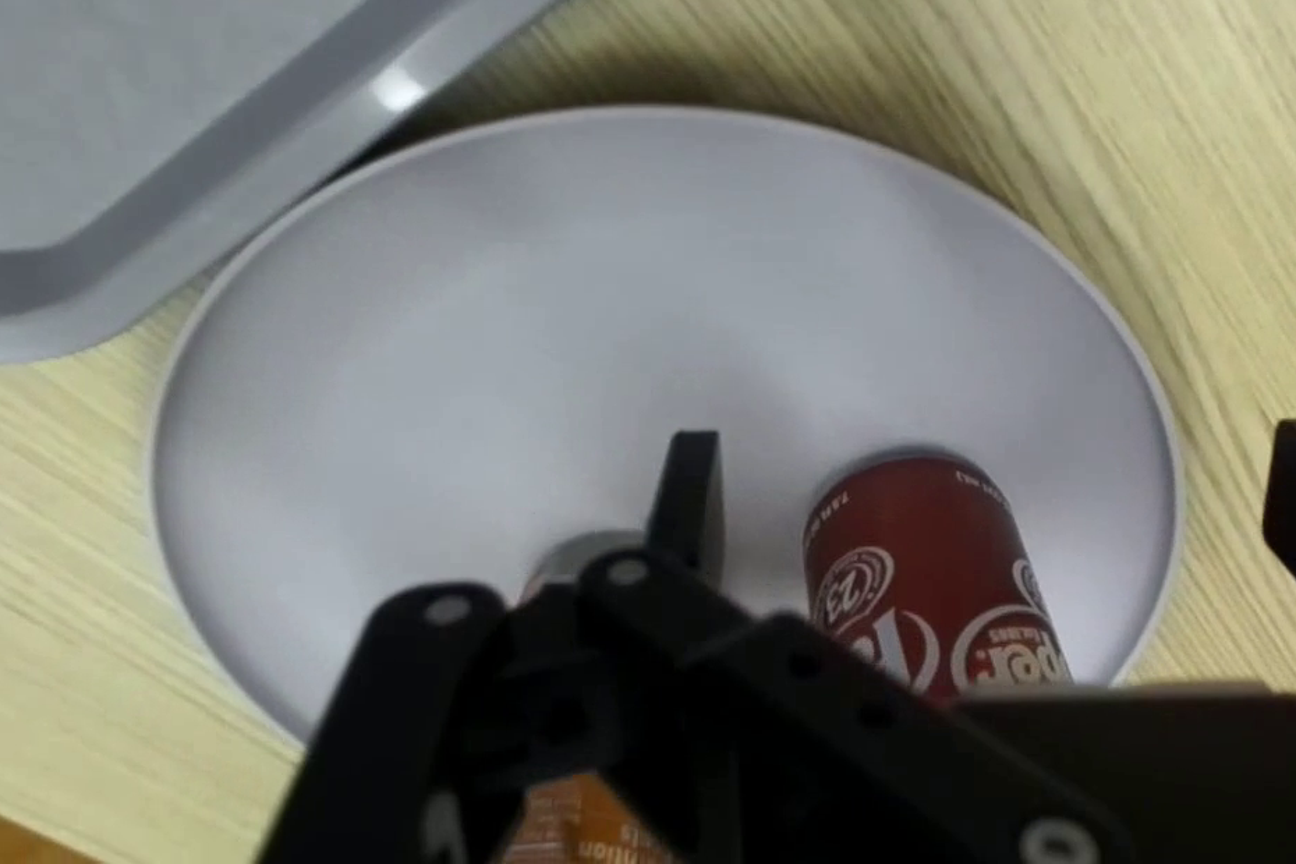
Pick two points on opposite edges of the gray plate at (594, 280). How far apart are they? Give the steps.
Real size: about 23.5 cm
Edges: (154, 443), (1152, 374)
Size in pixels = sqrt((1152 - 154)^2 + (443 - 374)^2) = 1000 px
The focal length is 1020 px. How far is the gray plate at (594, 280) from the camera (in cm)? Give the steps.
Depth = focal length * real size / size in pixels = 1020 * 23.5 / 1000 = 24.0 cm
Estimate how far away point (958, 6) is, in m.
0.207
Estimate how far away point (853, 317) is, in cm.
24.3
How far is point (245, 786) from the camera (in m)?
0.337
